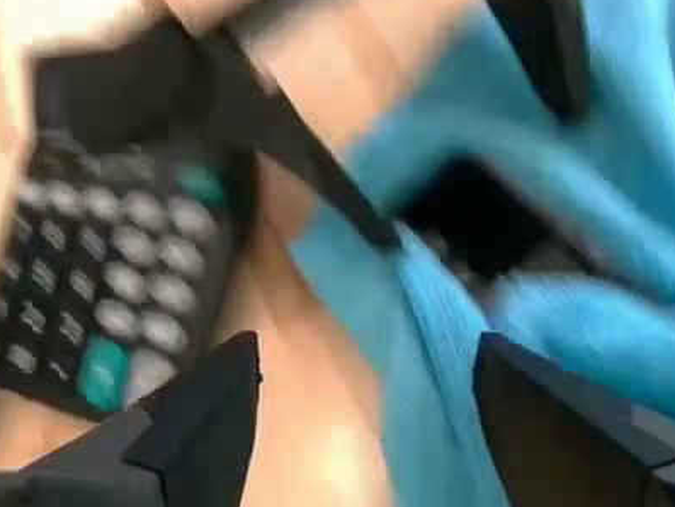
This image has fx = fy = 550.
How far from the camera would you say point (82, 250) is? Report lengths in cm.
About 21.2cm
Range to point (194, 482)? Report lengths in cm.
About 6.6cm
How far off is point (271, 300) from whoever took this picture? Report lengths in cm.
About 21.1cm
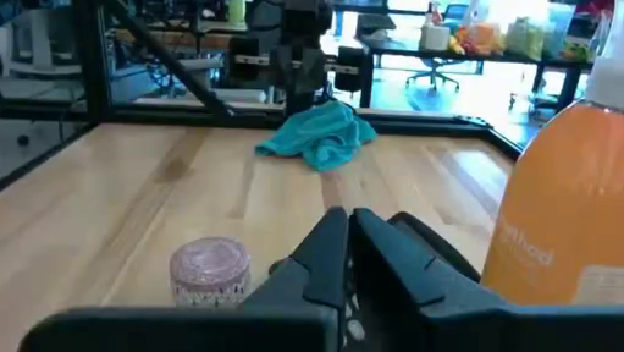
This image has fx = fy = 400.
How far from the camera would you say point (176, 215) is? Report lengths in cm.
About 44.6cm
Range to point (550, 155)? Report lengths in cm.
About 21.3cm
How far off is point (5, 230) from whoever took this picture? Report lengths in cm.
About 40.1cm
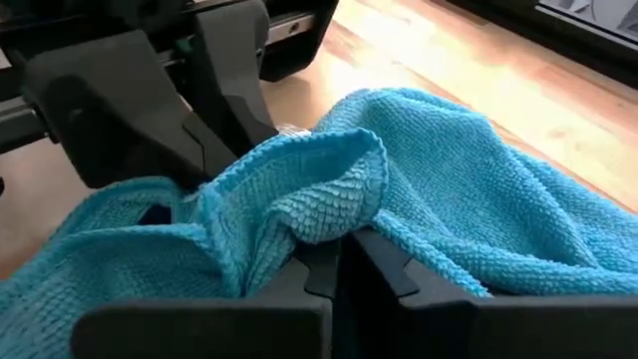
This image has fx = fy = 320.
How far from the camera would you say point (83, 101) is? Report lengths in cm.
About 9.9cm
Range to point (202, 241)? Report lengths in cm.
About 8.8cm
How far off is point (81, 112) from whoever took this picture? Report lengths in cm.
About 10.2cm
